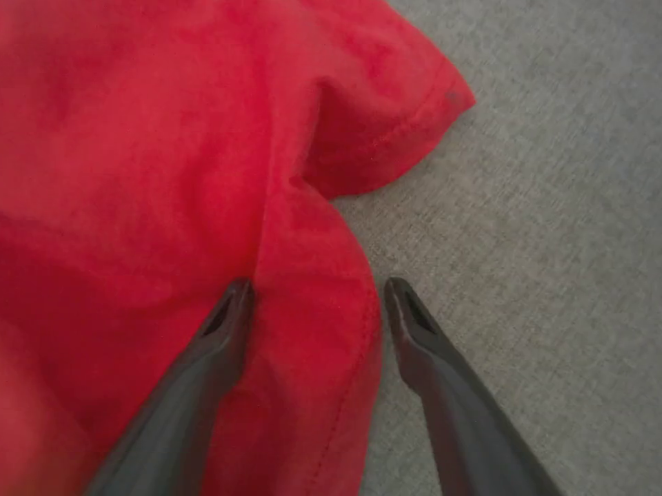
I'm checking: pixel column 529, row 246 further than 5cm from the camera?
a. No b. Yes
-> b. Yes
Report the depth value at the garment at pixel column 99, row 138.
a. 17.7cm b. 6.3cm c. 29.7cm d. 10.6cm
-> d. 10.6cm
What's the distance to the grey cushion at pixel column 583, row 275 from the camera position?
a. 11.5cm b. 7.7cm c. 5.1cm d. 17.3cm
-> a. 11.5cm
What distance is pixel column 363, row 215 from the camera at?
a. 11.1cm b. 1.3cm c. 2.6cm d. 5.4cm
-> a. 11.1cm
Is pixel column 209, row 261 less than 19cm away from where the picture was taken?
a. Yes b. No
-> a. Yes
